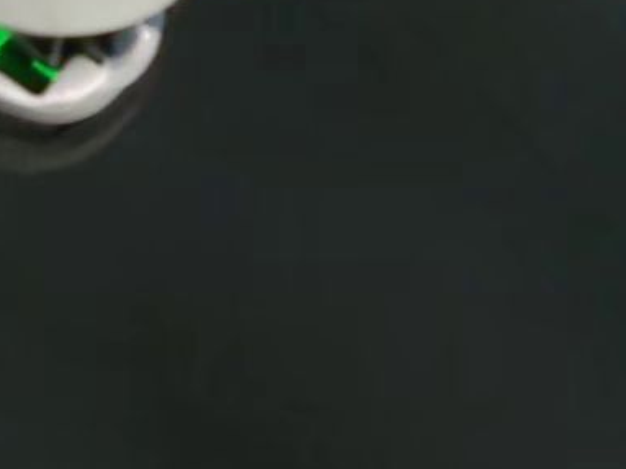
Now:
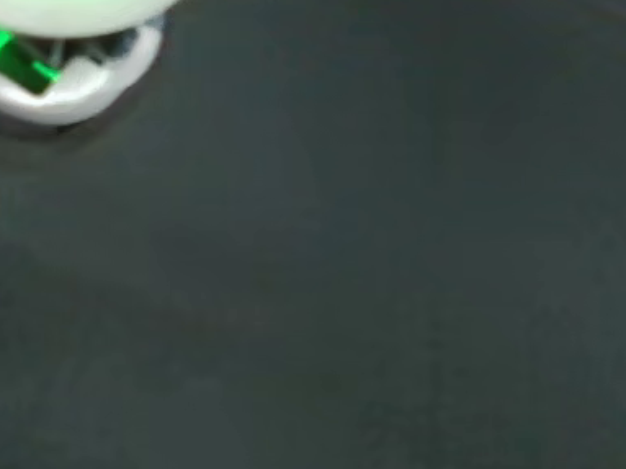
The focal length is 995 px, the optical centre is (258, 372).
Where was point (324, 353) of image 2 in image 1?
[128, 328]
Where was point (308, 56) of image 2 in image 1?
[175, 26]
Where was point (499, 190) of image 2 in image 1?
[319, 206]
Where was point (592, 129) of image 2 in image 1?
[410, 168]
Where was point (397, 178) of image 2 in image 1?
[232, 172]
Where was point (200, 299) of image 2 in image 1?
[19, 249]
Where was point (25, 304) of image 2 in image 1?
out of view
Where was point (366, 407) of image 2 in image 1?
[156, 389]
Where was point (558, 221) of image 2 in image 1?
[362, 247]
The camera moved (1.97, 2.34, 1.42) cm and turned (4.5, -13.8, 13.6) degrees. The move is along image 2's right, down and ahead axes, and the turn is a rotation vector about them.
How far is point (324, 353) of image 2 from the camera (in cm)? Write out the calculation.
In image 1: (128, 328)
Lens distortion: small
Without the rotation = (128, 328) rotated by (-4.5, 13.8, -13.6) degrees = (369, 409)
Disparity in y = 409 − 353 = 56 px
Pixels from centre = 409 − 372 = 37 px
Depth = (focal length × move down − pixels from centre × move ahead) / disparity = (995 × 2.34 − 37 × 1.42) / 56 = (2328.3 − 52.54) / 56 = 2275.76 / 56 = 40.6 cm
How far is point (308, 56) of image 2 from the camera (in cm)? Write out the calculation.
In image 1: (175, 26)
Lens distortion: small
Without the rotation = (175, 26) rotated by (-4.5, 13.8, -13.6) degrees = (344, 111)
Disparity in y = 111 − 56 = 55 px
Pixels from centre = 111 − 372 = -261 px
Depth = (focal length × move down − pixels from centre × move ahead) / disparity = (995 × 2.34 − (-261) × 1.42) / 55 = (2328.3 − (-370.62)) / 55 = 2698.92 / 55 = 49.1 cm
